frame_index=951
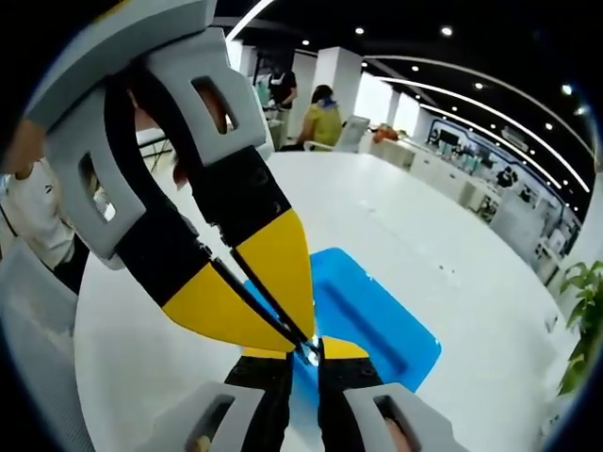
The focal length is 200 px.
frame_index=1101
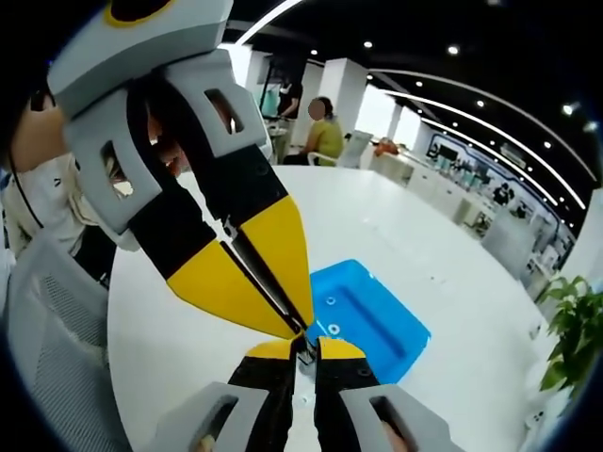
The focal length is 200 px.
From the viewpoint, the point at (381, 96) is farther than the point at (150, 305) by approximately 350 cm.
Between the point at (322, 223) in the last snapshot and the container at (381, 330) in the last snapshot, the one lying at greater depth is the point at (322, 223) in the last snapshot.
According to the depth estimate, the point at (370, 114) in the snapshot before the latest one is 388 cm from the camera.
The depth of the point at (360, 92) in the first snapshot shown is 345 cm.
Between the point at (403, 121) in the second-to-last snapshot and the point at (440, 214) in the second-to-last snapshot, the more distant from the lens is the point at (403, 121) in the second-to-last snapshot.
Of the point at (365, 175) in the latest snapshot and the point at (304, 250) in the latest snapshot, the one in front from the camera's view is the point at (304, 250) in the latest snapshot.
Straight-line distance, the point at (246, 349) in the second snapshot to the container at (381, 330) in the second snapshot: 19 cm.
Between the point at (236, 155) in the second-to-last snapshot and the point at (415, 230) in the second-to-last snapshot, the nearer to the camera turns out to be the point at (236, 155) in the second-to-last snapshot.
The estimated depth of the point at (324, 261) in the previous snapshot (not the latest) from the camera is 23 cm.
